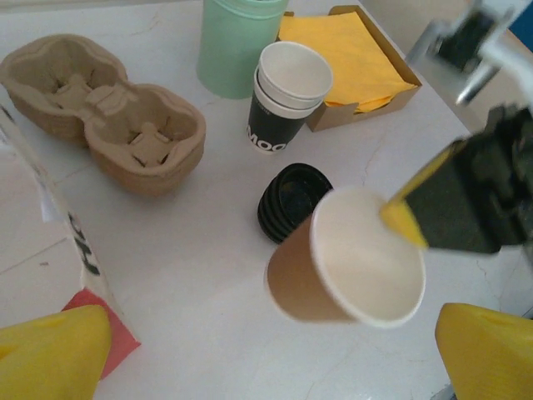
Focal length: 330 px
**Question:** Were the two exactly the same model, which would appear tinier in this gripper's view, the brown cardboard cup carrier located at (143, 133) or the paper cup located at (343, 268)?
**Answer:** the brown cardboard cup carrier

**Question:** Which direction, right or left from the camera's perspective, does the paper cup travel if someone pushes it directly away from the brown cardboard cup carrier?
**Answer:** right

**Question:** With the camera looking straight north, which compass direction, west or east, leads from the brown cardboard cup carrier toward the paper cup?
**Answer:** east

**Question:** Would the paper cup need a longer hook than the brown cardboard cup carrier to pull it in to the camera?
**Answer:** no

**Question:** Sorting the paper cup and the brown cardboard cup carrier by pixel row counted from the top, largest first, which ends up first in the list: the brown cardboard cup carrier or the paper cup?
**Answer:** the paper cup

